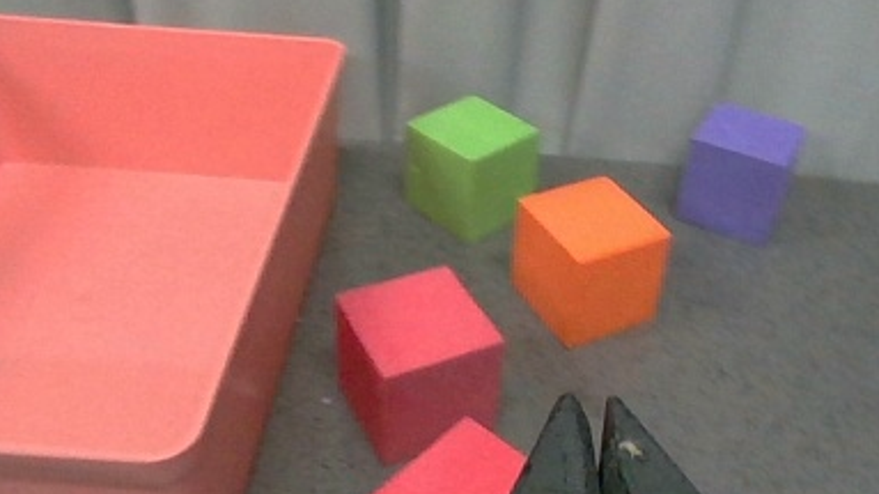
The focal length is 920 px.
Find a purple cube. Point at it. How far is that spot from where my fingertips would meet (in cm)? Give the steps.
Where the fingertips would meet: pixel (584, 428), depth ≈ 10.2 cm
Purple cube: pixel (747, 150), depth ≈ 56.7 cm
Forward = object depth - fingertip depth = 56.7 - 10.2 = 46.5 cm
Right of the fingertips ≈ 14.8 cm
Down from the fingertips ≈ -8.7 cm
Distance = √(forward² + right² + down²) = √(46.5² + 14.8² + (-8.7)²) = 49.6 cm
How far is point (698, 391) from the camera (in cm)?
48.3
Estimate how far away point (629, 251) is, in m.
0.481
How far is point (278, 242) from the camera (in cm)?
40.7
